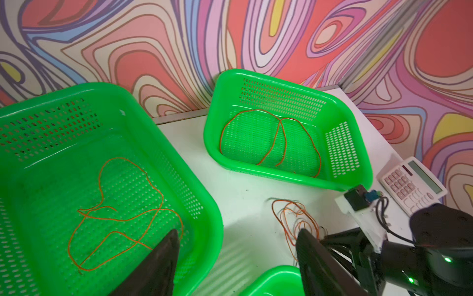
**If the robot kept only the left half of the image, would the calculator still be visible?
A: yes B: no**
B

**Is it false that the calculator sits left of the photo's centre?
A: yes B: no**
A

